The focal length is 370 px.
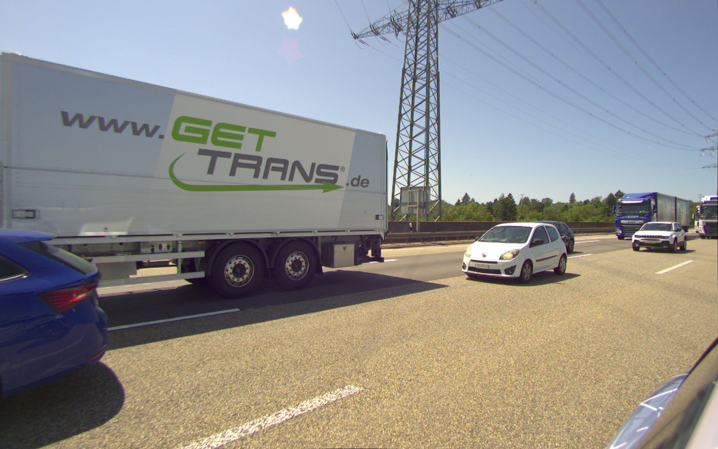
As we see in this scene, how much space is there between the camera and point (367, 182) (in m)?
9.21

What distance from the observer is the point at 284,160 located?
25.2ft

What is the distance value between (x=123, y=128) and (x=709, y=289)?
39.5 ft

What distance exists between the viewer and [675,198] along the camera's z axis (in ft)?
115

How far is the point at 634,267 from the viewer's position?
1220 centimetres

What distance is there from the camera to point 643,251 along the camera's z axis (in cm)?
1842

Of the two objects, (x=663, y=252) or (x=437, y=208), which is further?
(x=437, y=208)

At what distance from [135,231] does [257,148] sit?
261cm

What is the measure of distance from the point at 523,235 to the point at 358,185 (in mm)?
4634

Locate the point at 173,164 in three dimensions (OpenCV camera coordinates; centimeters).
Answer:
(-305, -91, 628)

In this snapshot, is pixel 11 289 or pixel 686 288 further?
pixel 686 288

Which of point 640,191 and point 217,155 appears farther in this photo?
point 640,191

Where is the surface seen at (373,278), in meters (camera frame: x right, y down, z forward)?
(0.49, 1.46, 9.59)

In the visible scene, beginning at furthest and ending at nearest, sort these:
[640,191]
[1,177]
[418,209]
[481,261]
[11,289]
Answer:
[640,191] → [418,209] → [481,261] → [1,177] → [11,289]

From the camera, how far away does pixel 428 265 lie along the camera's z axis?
1242 centimetres

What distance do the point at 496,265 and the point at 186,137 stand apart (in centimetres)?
728

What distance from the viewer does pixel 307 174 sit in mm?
8051

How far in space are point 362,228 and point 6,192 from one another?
639 centimetres

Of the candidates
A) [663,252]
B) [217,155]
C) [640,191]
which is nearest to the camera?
[217,155]

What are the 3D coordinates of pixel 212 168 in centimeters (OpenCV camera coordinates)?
(-256, -89, 671)

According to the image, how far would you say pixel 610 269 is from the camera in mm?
11612

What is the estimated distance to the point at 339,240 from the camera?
9477 mm

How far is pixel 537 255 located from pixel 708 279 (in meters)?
4.63
